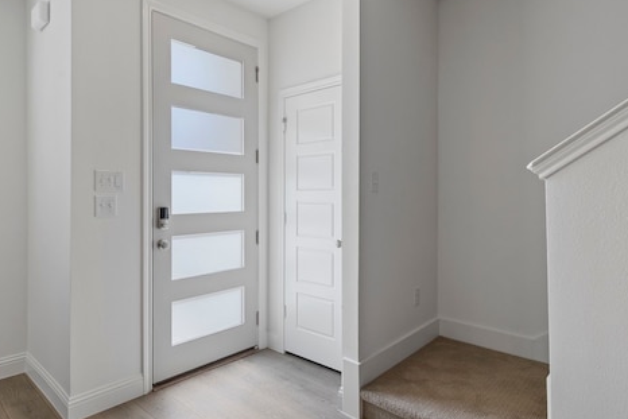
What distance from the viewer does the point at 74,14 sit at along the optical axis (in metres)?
1.98

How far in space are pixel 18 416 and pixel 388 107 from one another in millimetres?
2761

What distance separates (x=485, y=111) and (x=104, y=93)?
245cm

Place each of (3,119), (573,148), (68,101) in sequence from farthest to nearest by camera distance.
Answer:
(3,119)
(68,101)
(573,148)

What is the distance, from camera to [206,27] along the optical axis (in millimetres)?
2636

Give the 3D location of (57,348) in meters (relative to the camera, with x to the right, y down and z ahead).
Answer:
(-1.49, 0.80, 2.15)

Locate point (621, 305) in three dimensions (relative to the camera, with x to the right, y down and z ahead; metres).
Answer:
(1.08, 0.34, 1.48)

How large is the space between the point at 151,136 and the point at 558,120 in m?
2.51

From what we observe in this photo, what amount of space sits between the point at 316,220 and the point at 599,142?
1734mm

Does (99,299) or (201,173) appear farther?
(201,173)

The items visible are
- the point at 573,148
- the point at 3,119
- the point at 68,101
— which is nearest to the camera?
the point at 573,148

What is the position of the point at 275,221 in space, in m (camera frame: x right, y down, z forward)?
(-0.32, 0.09, 3.09)

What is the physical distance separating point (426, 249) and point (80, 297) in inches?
87.8

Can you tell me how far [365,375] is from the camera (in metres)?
2.22

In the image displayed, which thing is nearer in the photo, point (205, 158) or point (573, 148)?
point (573, 148)

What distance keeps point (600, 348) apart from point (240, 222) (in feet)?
7.13

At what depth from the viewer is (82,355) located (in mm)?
2055

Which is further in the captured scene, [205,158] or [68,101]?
[205,158]

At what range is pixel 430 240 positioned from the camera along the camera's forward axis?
289 centimetres

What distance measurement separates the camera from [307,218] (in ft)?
9.53

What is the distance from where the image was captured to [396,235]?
2514 millimetres

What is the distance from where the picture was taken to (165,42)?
7.86 feet

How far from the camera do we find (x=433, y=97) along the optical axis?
9.48 ft
